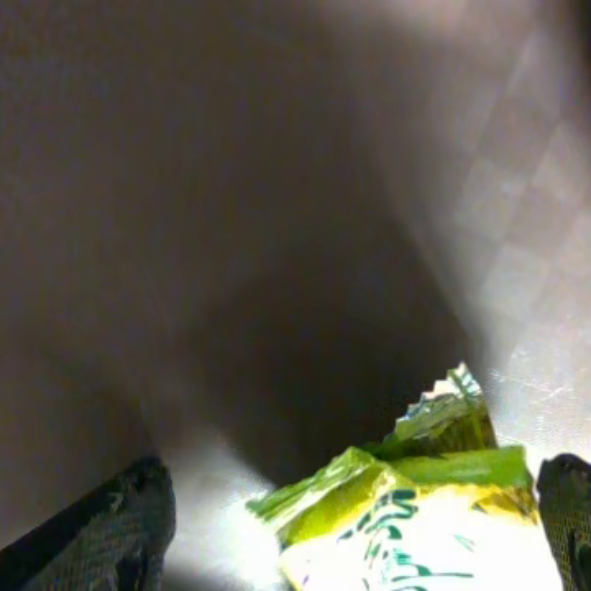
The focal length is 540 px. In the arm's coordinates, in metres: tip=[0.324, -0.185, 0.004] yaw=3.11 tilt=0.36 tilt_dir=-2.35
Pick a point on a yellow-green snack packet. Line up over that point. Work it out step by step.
Yellow-green snack packet: at (419, 513)
Going straight down, the gripper lands at: (348, 484)
Error right in the picture ≈ 0.011 m
Error up in the picture ≈ -0.003 m
Picture right, in the arm's axes = (cos(yaw), sin(yaw)) = (cos(3.11), sin(3.11)) = (-1.000, 0.032)
Picture up, in the arm's axes = (-sin(yaw), cos(yaw)) = (-0.032, -1.000)
Move = error right · picture right + error up · picture up = 0.011 · (-1.000, 0.032) + (-0.003) · (-0.032, -1.000) = (-0.011, 0.003) m
Goal = tip + move = (0.324, -0.185) + (-0.011, 0.003) = (0.313, -0.182) m
Length of the move = √((-0.011)² + 0.003²) = 0.011 m
Lined up already (within 0.02 m)? 0.011 < 0.02, so yes
